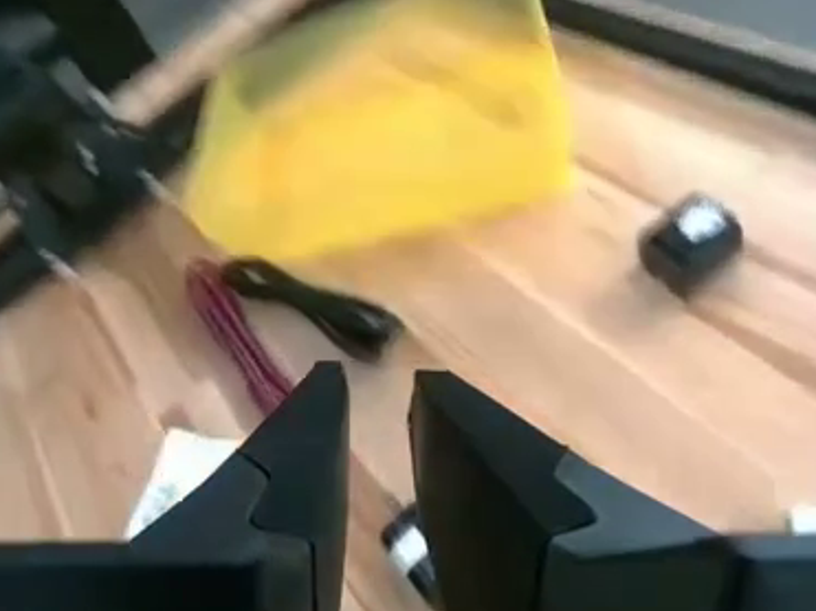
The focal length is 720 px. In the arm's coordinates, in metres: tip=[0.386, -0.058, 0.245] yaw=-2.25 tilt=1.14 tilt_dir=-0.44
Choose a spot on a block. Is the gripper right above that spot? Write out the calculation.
Block: at (689, 236)
Going straight down, the gripper lands: below the image
Error right in the image ≈ 0.085 m
Error up in the image ≈ 0.196 m
Image right, in the arm's axes = (cos(yaw), sin(yaw)) = (cos(-2.25), sin(-2.25)) = (-0.628, -0.778)
Image up, in the arm's axes = (-sin(yaw), cos(yaw)) = (0.778, -0.628)
Move = error right · image right + error up · image up = 0.085 · (-0.628, -0.778) + 0.196 · (0.778, -0.628) = (0.099, -0.189) m
Goal = tip + move = (0.386, -0.058) + (0.099, -0.189) = (0.485, -0.247) m
Length of the move = √(0.099² + (-0.189)²) = 0.213 m
Lined up (within 0.02 m)? 0.213 ≥ 0.02, so no
